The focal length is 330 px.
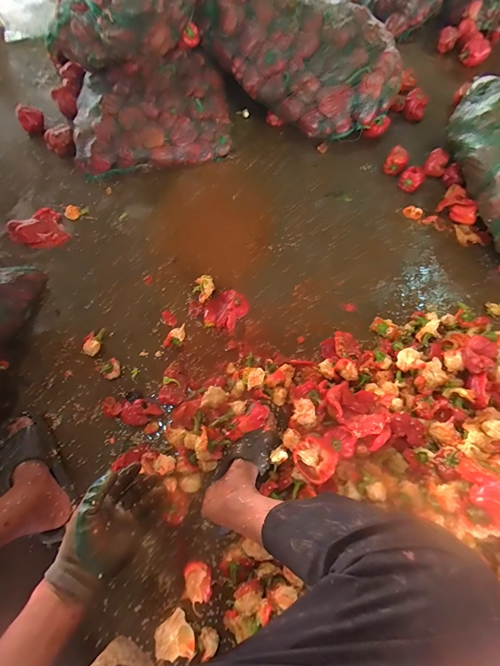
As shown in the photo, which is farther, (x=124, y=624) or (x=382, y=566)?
(x=124, y=624)

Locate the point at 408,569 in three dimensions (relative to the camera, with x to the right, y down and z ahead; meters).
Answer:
(0.159, 0.238, 0.335)

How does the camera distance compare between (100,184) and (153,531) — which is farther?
(100,184)

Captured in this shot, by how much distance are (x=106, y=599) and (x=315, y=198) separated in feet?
3.908

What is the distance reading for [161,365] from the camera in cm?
86.7

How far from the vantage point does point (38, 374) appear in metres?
0.839

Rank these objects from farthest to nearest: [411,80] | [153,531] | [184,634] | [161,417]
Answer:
[411,80] > [161,417] > [153,531] > [184,634]

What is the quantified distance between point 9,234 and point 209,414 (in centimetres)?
92.0

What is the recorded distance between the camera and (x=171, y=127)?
46.63 inches

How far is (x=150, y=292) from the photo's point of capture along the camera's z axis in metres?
0.967

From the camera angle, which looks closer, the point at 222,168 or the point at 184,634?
the point at 184,634

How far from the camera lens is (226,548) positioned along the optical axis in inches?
27.31

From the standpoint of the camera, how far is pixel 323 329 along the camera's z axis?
2.983 ft

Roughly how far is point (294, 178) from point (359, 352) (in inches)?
26.44

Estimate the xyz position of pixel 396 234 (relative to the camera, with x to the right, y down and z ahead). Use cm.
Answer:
(46.5, -31.3, 105.7)

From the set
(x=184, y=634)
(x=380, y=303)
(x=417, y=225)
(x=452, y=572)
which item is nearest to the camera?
(x=452, y=572)

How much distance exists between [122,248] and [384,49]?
3.641 ft

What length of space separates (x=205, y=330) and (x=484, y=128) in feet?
3.470

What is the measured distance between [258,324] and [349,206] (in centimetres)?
53.4

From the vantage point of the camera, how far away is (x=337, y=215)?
3.558ft

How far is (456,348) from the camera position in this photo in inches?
32.62

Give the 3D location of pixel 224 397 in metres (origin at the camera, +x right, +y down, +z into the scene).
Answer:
(-0.060, 0.153, 0.788)

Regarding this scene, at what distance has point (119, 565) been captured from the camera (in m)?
0.471
